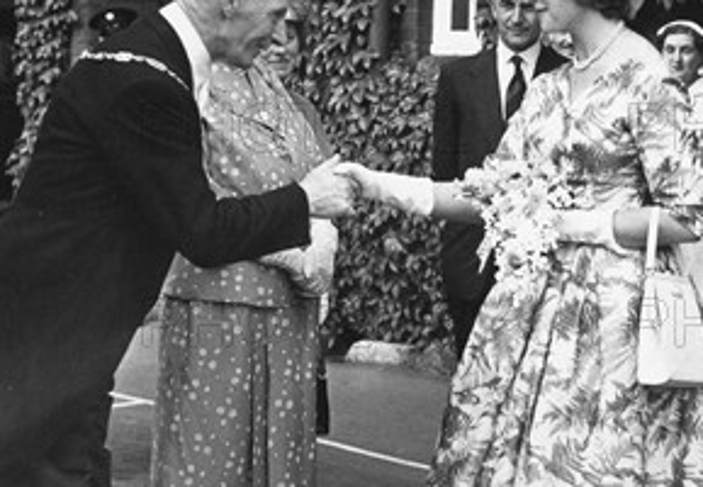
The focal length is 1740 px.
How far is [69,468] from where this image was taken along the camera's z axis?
4.20m

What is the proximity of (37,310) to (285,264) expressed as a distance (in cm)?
102

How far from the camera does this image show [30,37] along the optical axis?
13.7 metres

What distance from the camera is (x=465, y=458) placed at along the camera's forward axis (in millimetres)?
4475

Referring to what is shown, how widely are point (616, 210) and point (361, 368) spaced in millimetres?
5957

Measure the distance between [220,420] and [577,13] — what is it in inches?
60.5

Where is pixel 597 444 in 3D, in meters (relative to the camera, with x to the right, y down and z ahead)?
(0.61, 0.49, 4.28)

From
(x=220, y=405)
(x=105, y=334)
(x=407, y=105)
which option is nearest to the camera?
(x=105, y=334)

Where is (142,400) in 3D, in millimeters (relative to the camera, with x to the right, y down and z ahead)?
(-1094, 820, 9135)

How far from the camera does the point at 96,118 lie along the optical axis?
406 cm

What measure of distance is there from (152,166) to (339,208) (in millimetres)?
514

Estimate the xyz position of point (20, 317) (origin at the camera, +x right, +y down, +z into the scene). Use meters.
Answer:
(-0.78, 0.17, 4.09)

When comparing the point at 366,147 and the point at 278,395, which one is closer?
the point at 278,395

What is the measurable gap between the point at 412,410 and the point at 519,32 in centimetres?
303

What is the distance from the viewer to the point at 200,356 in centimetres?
496

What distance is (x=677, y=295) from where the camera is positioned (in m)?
4.27

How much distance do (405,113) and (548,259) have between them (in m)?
6.03

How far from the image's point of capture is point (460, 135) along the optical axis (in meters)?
6.70

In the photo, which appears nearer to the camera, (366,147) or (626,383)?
(626,383)

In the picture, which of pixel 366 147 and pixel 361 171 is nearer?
pixel 361 171

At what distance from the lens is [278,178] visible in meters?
5.00

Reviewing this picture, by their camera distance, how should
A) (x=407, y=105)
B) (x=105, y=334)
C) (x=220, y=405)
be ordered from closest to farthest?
(x=105, y=334), (x=220, y=405), (x=407, y=105)

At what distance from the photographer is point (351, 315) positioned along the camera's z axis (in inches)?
422
